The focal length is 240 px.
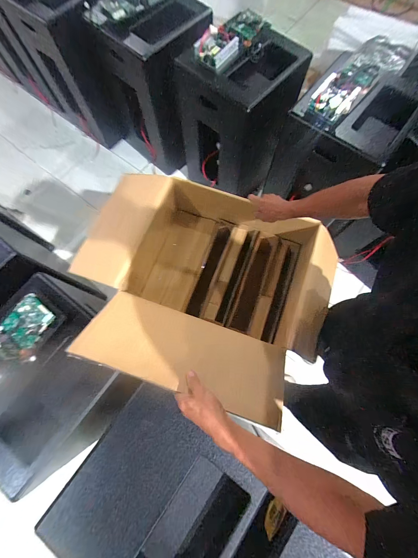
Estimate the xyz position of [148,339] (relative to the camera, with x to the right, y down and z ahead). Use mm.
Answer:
(-139, 139, 544)

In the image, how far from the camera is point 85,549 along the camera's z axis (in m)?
0.526

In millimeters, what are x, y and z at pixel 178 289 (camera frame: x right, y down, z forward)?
(-110, 37, 850)

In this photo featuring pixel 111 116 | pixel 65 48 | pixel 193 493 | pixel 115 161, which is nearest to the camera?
pixel 193 493

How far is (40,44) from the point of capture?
46.17 inches

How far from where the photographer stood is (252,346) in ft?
1.933

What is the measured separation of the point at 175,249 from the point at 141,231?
0.128 metres

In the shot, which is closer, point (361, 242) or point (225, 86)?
point (225, 86)

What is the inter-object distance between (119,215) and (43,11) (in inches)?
41.78

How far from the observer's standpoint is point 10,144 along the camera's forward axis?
1.619 meters

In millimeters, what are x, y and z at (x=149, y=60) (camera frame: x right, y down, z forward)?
(-246, -901, 980)

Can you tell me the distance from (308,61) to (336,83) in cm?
25.3

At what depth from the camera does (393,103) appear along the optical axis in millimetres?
897

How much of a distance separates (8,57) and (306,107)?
77.91 inches

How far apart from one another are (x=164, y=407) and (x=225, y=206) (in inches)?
24.22

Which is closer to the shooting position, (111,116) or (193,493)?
(193,493)

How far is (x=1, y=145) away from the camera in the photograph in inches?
63.94

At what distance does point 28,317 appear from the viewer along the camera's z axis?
24.70 inches

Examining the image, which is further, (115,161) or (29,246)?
(115,161)

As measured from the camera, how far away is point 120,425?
58.6cm

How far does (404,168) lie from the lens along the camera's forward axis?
3.333 ft

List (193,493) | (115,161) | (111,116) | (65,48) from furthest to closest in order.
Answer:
1. (115,161)
2. (111,116)
3. (65,48)
4. (193,493)

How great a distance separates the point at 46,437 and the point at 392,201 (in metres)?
1.562
